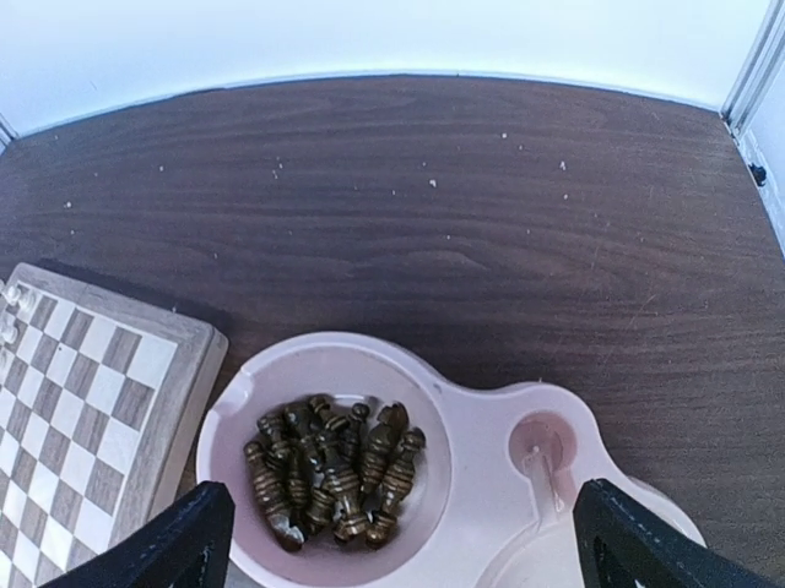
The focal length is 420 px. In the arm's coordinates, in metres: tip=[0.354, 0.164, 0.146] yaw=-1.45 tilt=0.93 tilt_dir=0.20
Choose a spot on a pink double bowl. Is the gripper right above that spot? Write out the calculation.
Pink double bowl: pixel (510, 453)
Spot straight below the gripper: (426, 508)
Gap right in the image ~ 0.040 m
Gap up in the image ~ 0.023 m
Image right, in the arm's axes = (cos(yaw), sin(yaw)) = (cos(-1.45), sin(-1.45)) = (0.121, -0.993)
Image up, in the arm's axes = (-sin(yaw), cos(yaw)) = (0.993, 0.121)
Move = gap right * image right + gap up * image up = 0.040 * (0.121, -0.993) + 0.023 * (0.993, 0.121) = (0.028, -0.037) m
Target = tip + move = (0.354, 0.164) + (0.028, -0.037) = (0.382, 0.127) m
Length of the move = sqrt(0.028**2 + (-0.037)**2) = 0.046 m
Lined up (within 0.02 m)? 0.046 >= 0.02, so no
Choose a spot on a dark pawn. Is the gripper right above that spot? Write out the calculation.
Dark pawn: pixel (350, 435)
Spot straight below the gripper: (426, 508)
Gap right in the image ~ -0.041 m
Gap up in the image ~ 0.041 m
Image right, in the arm's axes = (cos(yaw), sin(yaw)) = (cos(-1.45), sin(-1.45)) = (0.121, -0.993)
Image up, in the arm's axes = (-sin(yaw), cos(yaw)) = (0.993, 0.121)
Move = gap right * image right + gap up * image up = -0.041 * (0.121, -0.993) + 0.041 * (0.993, 0.121) = (0.036, 0.046) m
Target = tip + move = (0.354, 0.164) + (0.036, 0.046) = (0.390, 0.210) m
Length of the move = sqrt(0.036**2 + 0.046**2) = 0.058 m
Lined up (within 0.02 m)? 0.058 >= 0.02, so no
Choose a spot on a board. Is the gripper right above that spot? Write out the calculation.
Board: pixel (111, 379)
Spot straight below the gripper: (426, 508)
Gap right in the image ~ -0.214 m
Gap up in the image ~ 0.067 m
Image right, in the arm's axes = (cos(yaw), sin(yaw)) = (cos(-1.45), sin(-1.45)) = (0.121, -0.993)
Image up, in the arm's axes = (-sin(yaw), cos(yaw)) = (0.993, 0.121)
Move = gap right * image right + gap up * image up = -0.214 * (0.121, -0.993) + 0.067 * (0.993, 0.121) = (0.041, 0.221) m
Target = tip + move = (0.354, 0.164) + (0.041, 0.221) = (0.395, 0.385) m
Length of the move = sqrt(0.041**2 + 0.221**2) = 0.225 m
Lined up (within 0.02 m)? 0.225 >= 0.02, so no
